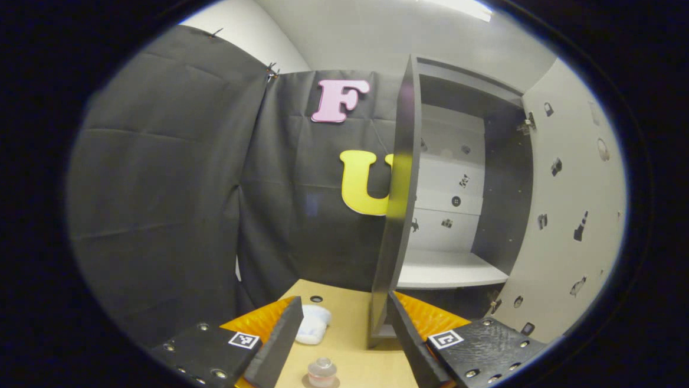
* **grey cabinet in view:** true
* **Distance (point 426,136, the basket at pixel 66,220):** not in the image
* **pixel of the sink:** sink not found
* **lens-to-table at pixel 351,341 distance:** 454 millimeters
